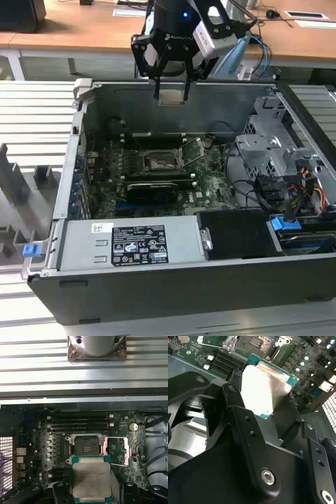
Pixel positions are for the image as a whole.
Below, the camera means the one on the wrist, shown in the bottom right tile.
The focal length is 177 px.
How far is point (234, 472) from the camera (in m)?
0.066
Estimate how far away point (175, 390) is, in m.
0.085
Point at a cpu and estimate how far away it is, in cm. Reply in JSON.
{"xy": [266, 387], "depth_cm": 14.9}
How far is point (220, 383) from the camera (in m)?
0.120
